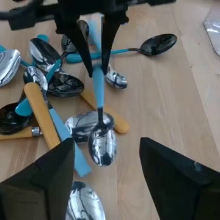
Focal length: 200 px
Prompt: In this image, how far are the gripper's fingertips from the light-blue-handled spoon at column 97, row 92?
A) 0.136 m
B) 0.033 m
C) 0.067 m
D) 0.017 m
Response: A)

